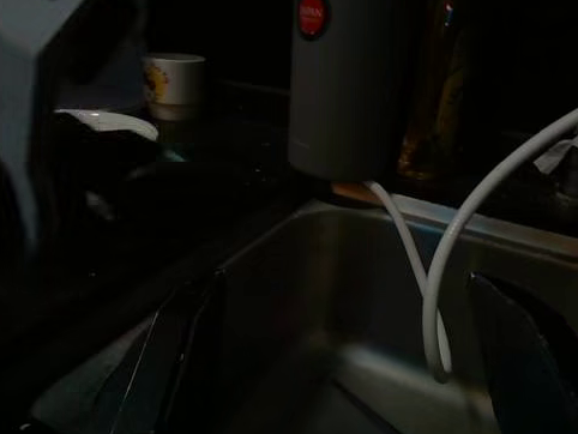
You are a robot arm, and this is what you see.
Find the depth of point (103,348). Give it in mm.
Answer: 298 mm
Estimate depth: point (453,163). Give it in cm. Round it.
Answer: 52 cm
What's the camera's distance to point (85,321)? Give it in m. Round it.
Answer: 0.29 m
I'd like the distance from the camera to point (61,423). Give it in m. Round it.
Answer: 0.25 m
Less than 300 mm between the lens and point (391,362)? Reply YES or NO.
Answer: NO
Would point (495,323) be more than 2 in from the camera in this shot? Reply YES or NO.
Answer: YES
